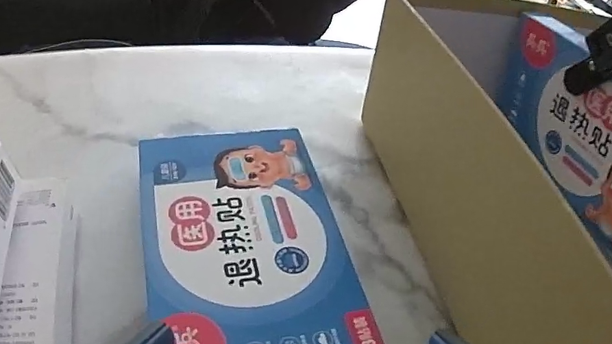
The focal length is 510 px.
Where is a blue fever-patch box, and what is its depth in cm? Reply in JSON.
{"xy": [253, 284], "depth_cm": 24.6}
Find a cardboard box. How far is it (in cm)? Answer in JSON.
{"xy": [523, 281], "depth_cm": 19.8}
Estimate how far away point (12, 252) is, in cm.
22.9
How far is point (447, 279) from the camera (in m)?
0.269
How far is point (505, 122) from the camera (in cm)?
20.3
